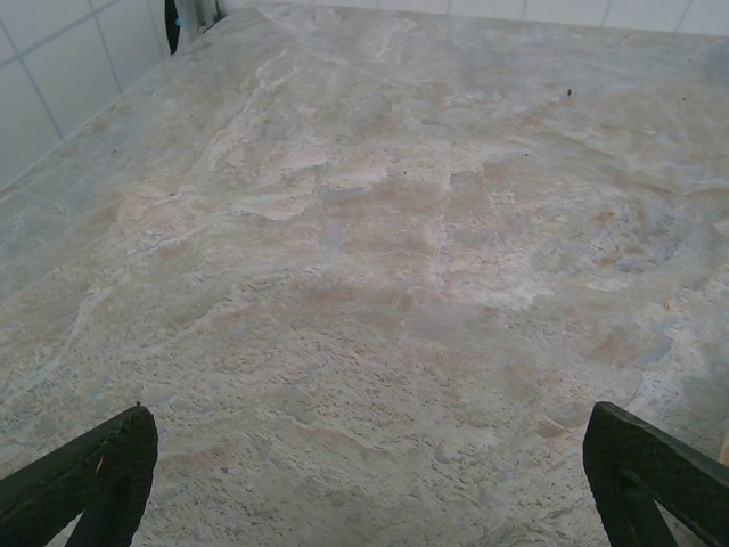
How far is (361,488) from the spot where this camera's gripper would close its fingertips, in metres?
0.047

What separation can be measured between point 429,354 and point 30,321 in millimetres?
155

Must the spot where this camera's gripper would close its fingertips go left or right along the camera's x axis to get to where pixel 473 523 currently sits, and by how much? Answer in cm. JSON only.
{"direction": "right", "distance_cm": 3.0}

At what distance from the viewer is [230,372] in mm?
158

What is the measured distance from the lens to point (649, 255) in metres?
0.203

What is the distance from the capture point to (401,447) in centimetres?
14.0

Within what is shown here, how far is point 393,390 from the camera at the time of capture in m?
0.154

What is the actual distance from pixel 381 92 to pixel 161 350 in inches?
9.23

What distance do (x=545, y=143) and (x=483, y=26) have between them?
21.2cm

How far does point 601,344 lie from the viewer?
0.552 feet

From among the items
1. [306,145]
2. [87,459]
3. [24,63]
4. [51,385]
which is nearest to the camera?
[87,459]

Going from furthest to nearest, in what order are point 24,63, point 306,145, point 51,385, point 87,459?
point 24,63 → point 306,145 → point 51,385 → point 87,459

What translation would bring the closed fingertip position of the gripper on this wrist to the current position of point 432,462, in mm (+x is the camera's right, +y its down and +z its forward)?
(20, 25, 42)

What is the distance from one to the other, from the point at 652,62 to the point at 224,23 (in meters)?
0.376

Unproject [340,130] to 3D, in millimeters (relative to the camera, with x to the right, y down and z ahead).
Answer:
(-14, -90, 277)

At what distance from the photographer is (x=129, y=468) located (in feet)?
0.282

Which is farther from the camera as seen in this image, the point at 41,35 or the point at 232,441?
the point at 41,35

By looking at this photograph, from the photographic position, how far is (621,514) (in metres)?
0.082

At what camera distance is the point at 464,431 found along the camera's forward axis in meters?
0.144

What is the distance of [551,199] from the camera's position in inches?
9.09

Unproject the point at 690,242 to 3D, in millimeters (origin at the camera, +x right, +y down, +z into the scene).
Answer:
(155, -16, 209)

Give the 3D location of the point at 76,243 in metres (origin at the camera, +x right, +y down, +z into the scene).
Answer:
(-0.131, -0.015, 0.203)

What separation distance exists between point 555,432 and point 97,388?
15.5 centimetres

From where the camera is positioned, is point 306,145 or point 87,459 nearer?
point 87,459

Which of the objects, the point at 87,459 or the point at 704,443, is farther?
the point at 704,443

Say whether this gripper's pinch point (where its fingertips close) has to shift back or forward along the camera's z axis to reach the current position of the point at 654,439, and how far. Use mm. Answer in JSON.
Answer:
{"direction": "back", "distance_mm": 22}

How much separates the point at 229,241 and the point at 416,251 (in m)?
0.086
